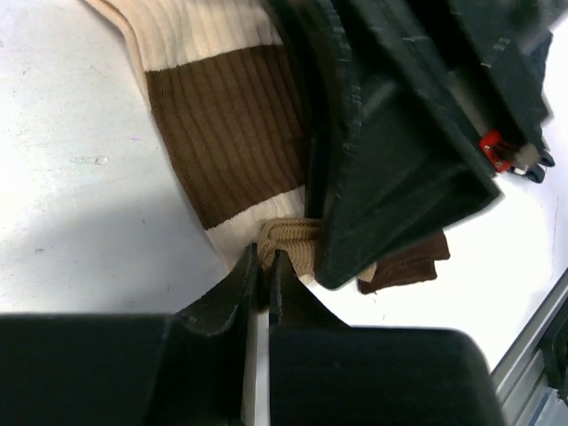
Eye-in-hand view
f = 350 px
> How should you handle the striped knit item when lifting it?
Grip it firmly and lift slowly, without snagging the knit.
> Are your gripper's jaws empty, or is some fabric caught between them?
Some striped fabric is pinched between the jaw tips.
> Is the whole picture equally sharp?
No, the dark gripper parts closest to the camera look blurry, while the fabric is fairly clear.
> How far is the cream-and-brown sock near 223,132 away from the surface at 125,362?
about 0.129 m
